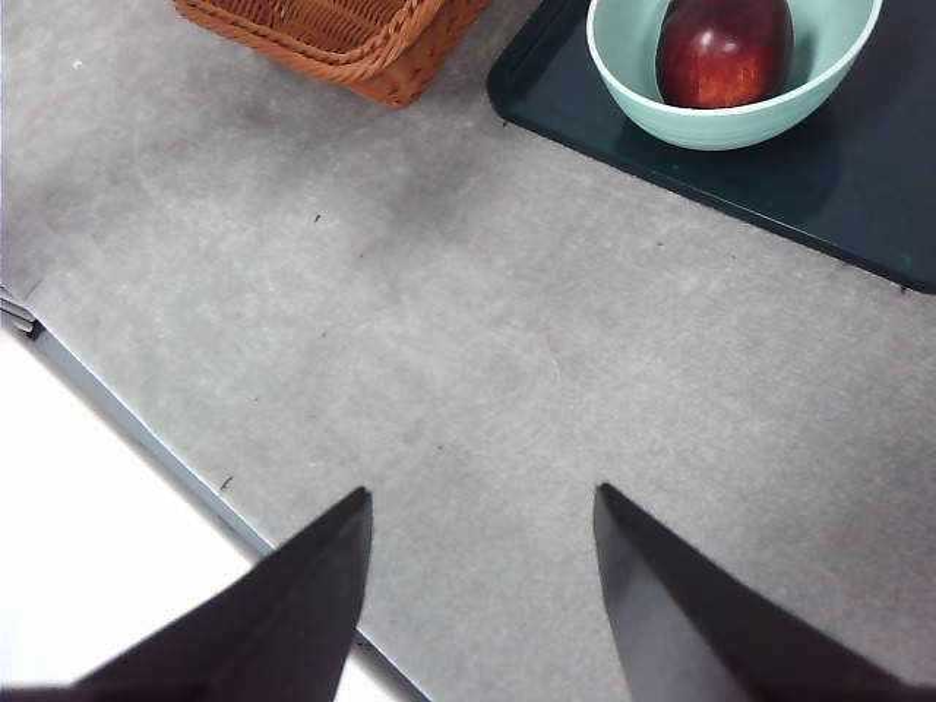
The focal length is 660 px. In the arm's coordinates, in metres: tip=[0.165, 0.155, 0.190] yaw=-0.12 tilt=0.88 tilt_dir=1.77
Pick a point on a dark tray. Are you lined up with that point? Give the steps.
Dark tray: at (843, 183)
Spot straight below the gripper: (622, 595)
Error right in the picture ≈ 0.114 m
Error up in the picture ≈ 0.172 m
Picture right, in the arm's axes = (cos(yaw), sin(yaw)) = (cos(-0.12), sin(-0.12)) = (0.993, -0.120)
Picture up, in the arm's axes = (-sin(yaw), cos(yaw)) = (0.120, 0.993)
Move = error right × picture right + error up × picture up = 0.114 × (0.993, -0.120) + 0.172 × (0.120, 0.993) = (0.134, 0.157) m
New position = tip + move = (0.165, 0.155) + (0.134, 0.157) = (0.299, 0.312) m
Distance to move = √(0.134² + 0.157²) = 0.206 m
Lined up (within 0.02 m)? 0.206 ≥ 0.02, so no
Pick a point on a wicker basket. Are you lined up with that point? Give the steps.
Wicker basket: at (378, 47)
Spot straight below the gripper: (622, 595)
Error right in the picture ≈ -0.089 m
Error up in the picture ≈ 0.256 m
Picture right, in the arm's axes = (cos(yaw), sin(yaw)) = (cos(-0.12), sin(-0.12)) = (0.993, -0.120)
Picture up, in the arm's axes = (-sin(yaw), cos(yaw)) = (0.120, 0.993)
Move = error right × picture right + error up × picture up = -0.089 × (0.993, -0.120) + 0.256 × (0.120, 0.993) = (-0.058, 0.265) m
New position = tip + move = (0.165, 0.155) + (-0.058, 0.265) = (0.107, 0.420) m
Distance to move = √((-0.058)² + 0.265²) = 0.271 m
Lined up (within 0.02 m)? 0.271 ≥ 0.02, so no
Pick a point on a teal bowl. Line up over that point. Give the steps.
Teal bowl: at (834, 29)
Spot straight below the gripper: (622, 595)
Error right in the picture ≈ 0.118 m
Error up in the picture ≈ 0.227 m
Picture right, in the arm's axes = (cos(yaw), sin(yaw)) = (cos(-0.12), sin(-0.12)) = (0.993, -0.120)
Picture up, in the arm's axes = (-sin(yaw), cos(yaw)) = (0.120, 0.993)
Move = error right × picture right + error up × picture up = 0.118 × (0.993, -0.120) + 0.227 × (0.120, 0.993) = (0.144, 0.211) m
New position = tip + move = (0.165, 0.155) + (0.144, 0.211) = (0.309, 0.366) m
Distance to move = √(0.144² + 0.211²) = 0.255 m
Lined up to begin with (within 0.02 m)? 0.255 ≥ 0.02, so no
